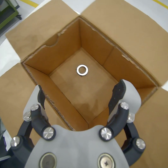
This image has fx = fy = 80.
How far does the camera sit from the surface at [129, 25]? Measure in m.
about 0.19 meters

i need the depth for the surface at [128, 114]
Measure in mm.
about 72 millimeters

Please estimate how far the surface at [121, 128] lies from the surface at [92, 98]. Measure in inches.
about 11 inches

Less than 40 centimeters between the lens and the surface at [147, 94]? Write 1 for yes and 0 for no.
1

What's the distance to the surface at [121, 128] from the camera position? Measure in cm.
about 7 centimeters

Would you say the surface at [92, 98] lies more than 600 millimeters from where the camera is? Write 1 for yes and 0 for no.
0

